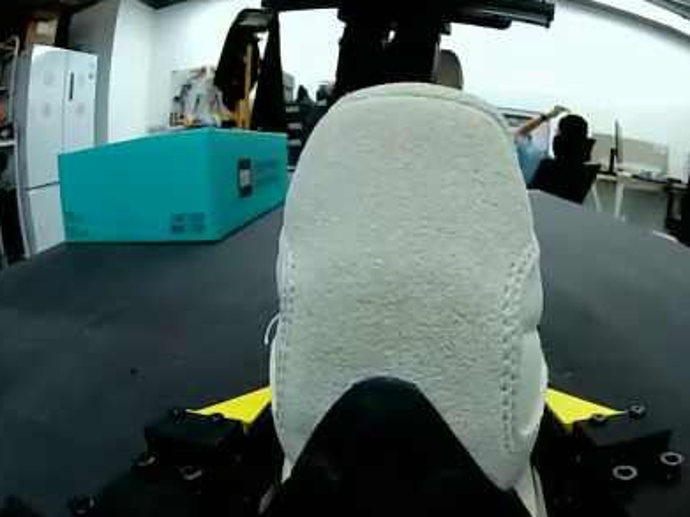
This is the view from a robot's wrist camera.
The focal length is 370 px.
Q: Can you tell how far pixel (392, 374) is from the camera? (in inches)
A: 2.6in.
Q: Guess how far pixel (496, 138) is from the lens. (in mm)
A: 73mm.
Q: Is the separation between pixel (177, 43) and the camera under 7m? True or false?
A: True.
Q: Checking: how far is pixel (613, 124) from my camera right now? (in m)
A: 2.717m.
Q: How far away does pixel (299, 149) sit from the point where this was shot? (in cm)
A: 276.4cm.
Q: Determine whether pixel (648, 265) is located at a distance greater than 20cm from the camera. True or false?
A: True.
